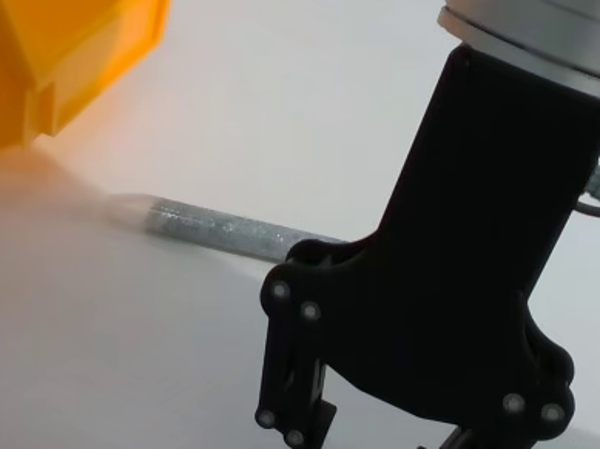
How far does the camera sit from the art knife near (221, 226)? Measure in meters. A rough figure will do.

0.38 m, roughly.

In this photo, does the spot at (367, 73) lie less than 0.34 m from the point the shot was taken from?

no

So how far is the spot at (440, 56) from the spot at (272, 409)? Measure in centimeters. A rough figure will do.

38 cm

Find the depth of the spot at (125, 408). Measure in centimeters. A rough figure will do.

31 cm or so.

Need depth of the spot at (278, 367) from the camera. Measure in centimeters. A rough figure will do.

Estimated at 25 cm.

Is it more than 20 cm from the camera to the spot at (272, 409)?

yes

